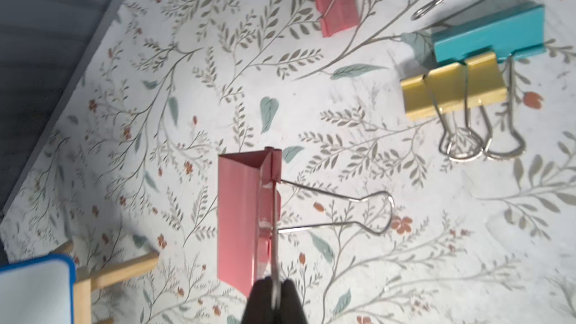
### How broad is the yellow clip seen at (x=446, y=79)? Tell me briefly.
The yellow clip seen at (x=446, y=79) has a width of 1.1 in.

